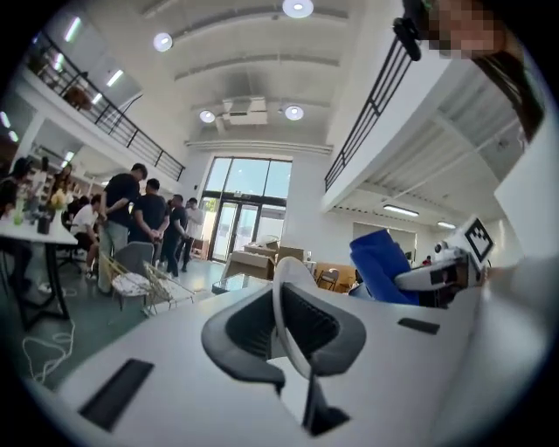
Q1. Which of these two is further from the camera: pixel (x=222, y=235), pixel (x=381, y=193)?
A1. pixel (x=222, y=235)

Q2. Judging from the image, how far is pixel (x=218, y=126) from pixel (x=222, y=235)? (Unit: metres)
A2. 4.30 m

Q3. Estimate depth: pixel (x=218, y=126). (Unit: metres)
A3. 4.29 m

Q4. Taking 3 m as the threshold, is pixel (x=304, y=198) beyond it from the camera? (yes/no)
A4. yes

Q5. Pixel (x=312, y=106) vs pixel (x=241, y=134): is the first one farther from the camera? (yes/no)
A5. no

Q6. distance pixel (x=312, y=106) and pixel (x=304, y=198)
(Unit: metres)
A6. 3.35 m

Q7. Please determine how far apart pixel (x=241, y=134) and pixel (x=381, y=193) are. (Unit: metres)
A7. 5.35 m

